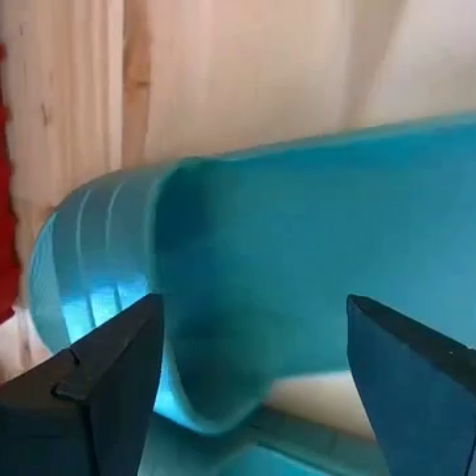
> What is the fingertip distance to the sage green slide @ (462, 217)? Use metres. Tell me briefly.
Approximately 0.095 m.
